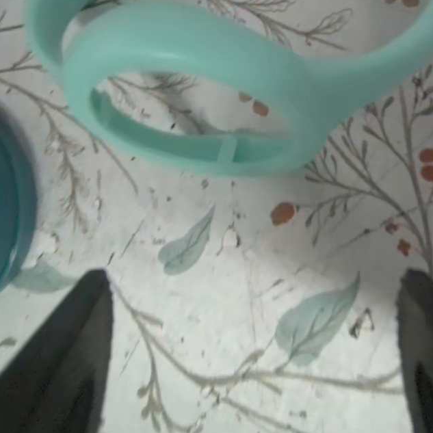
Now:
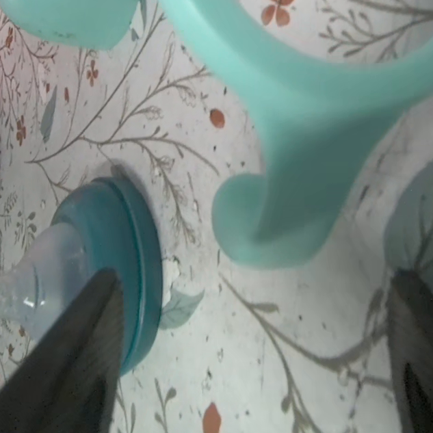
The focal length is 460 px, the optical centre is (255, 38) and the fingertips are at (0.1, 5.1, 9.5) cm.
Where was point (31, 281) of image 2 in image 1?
out of view
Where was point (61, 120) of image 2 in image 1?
out of view
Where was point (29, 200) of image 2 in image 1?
out of view
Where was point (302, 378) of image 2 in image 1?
[166, 380]
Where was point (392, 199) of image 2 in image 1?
[298, 298]
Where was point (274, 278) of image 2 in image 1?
[167, 301]
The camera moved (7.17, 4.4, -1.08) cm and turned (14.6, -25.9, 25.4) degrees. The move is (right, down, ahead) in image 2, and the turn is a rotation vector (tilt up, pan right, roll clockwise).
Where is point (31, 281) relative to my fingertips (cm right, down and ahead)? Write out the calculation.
Same point in image 1: out of view, so can't triangulate
Estimated depth ≈ 16.3 cm
Right of the camera ≈ -7.9 cm
Down from the camera ≈ 8.1 cm
Offset = (right, down, depth) − fingertips = (-7.9, 8.1, 16.3) − (0.1, 5.1, 9.5) = (-8.0, 3.0, 6.8) cm
Between the fingers? no
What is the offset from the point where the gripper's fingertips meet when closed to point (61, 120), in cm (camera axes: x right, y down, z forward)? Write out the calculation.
Same point in image 1: out of view, so can't triangulate
Estimated depth ≈ 25.2 cm
Right of the camera ≈ -10.6 cm
Down from the camera ≈ 4.2 cm
Offset = (right, down, depth) − fingertips = (-10.6, 4.2, 25.2) − (0.1, 5.1, 9.5) = (-10.7, -0.9, 15.7) cm
Between the fingers? no
